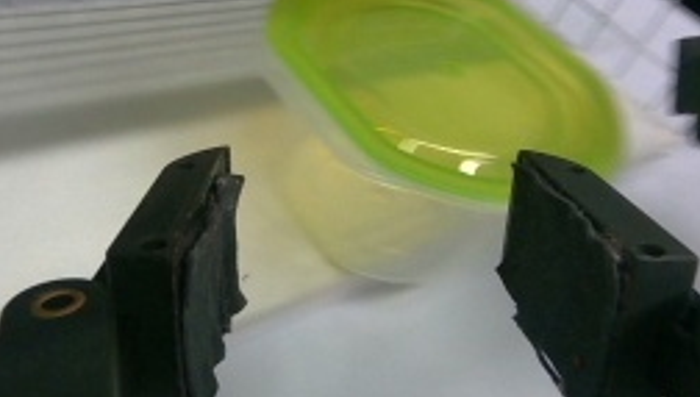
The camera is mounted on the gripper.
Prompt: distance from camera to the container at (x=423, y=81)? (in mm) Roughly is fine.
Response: Estimated at 177 millimeters.

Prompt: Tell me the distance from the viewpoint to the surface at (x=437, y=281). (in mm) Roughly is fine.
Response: About 221 millimeters.

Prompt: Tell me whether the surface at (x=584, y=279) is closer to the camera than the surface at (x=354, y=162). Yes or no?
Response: Yes

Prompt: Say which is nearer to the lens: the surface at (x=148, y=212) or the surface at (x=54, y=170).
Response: the surface at (x=148, y=212)

